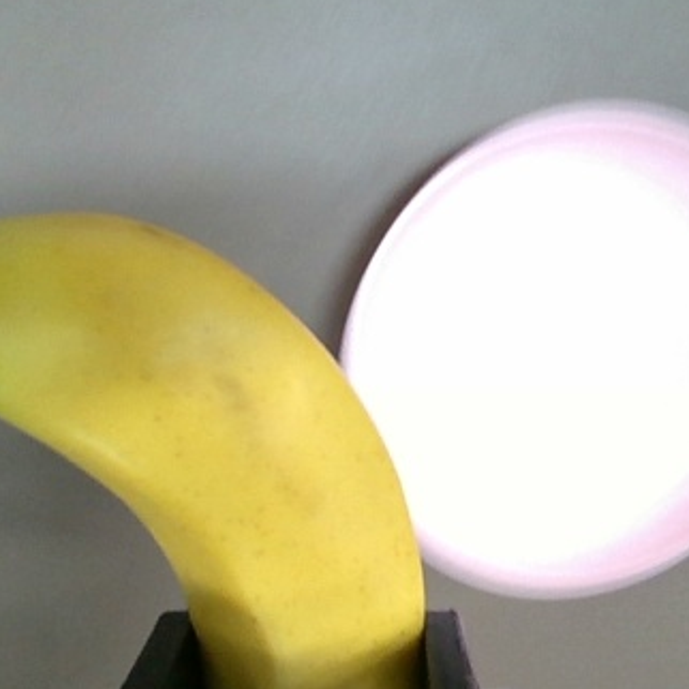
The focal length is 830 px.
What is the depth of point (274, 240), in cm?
32.3
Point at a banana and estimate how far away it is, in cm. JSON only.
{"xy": [212, 458], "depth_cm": 11.3}
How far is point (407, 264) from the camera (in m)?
0.319
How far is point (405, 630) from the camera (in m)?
0.133
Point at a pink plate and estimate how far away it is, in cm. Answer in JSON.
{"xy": [585, 354], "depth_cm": 34.6}
